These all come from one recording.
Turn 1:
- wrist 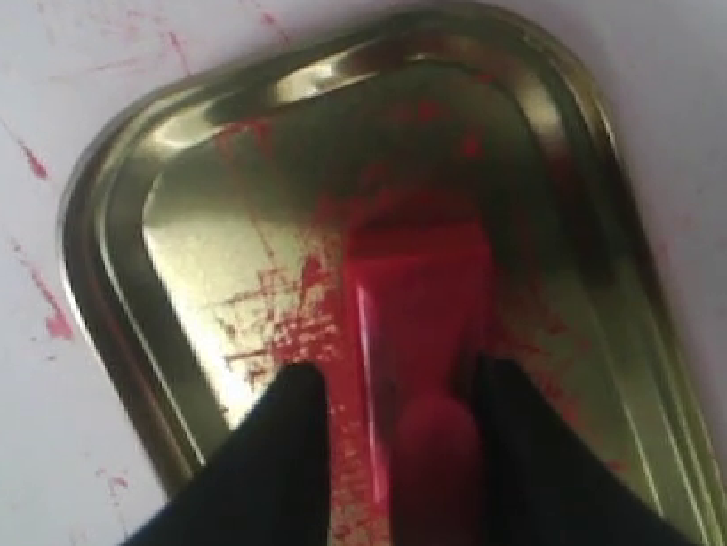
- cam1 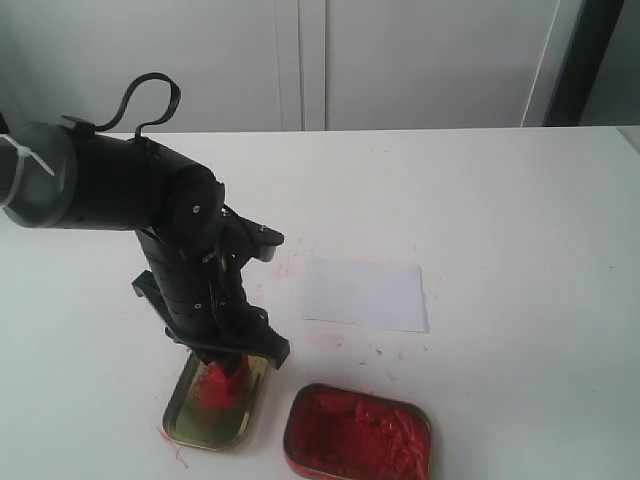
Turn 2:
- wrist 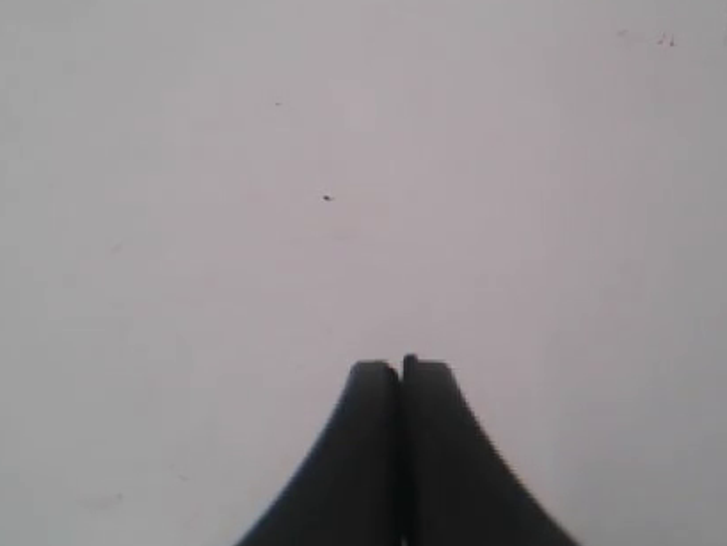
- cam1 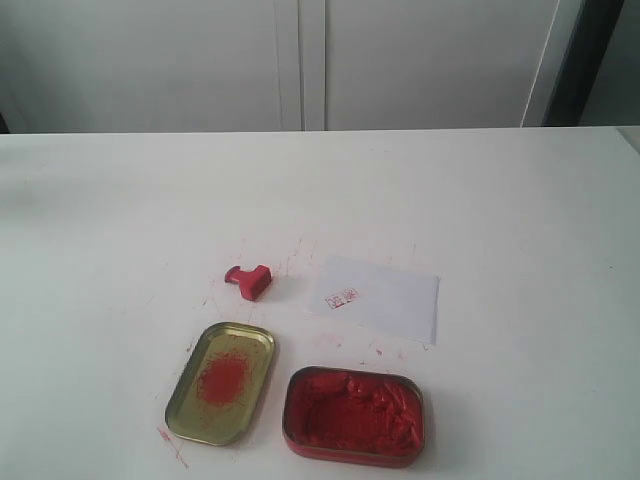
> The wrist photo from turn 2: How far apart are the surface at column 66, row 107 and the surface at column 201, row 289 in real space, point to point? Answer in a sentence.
The segment joining the surface at column 66, row 107 and the surface at column 201, row 289 has a length of 0.108 m.
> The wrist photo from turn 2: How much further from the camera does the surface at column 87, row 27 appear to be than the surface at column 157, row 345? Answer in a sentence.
The range offset of the surface at column 87, row 27 beyond the surface at column 157, row 345 is 0.096 m.
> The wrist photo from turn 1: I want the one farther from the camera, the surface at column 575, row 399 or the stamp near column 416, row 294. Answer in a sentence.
Of the surface at column 575, row 399 and the stamp near column 416, row 294, the more remote from the camera is the surface at column 575, row 399.
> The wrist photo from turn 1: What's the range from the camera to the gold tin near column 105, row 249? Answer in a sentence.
The gold tin near column 105, row 249 lies at roughly 0.141 m from the camera.
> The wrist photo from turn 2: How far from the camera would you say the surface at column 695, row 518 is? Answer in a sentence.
The distance from the camera to the surface at column 695, row 518 is 0.216 m.
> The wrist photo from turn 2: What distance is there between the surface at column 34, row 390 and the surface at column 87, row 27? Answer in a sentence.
A string stretched from the surface at column 34, row 390 to the surface at column 87, row 27 would measure 0.168 m.
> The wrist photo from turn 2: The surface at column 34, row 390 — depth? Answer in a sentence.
Seen from the camera, the surface at column 34, row 390 lies at a depth of 0.257 m.
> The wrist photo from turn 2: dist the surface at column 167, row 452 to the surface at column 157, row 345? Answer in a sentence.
In the real scene, the surface at column 167, row 452 and the surface at column 157, row 345 are separated by 0.034 m, point to point.
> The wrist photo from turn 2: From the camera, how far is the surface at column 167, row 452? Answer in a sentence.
The surface at column 167, row 452 is at a depth of 0.240 m.
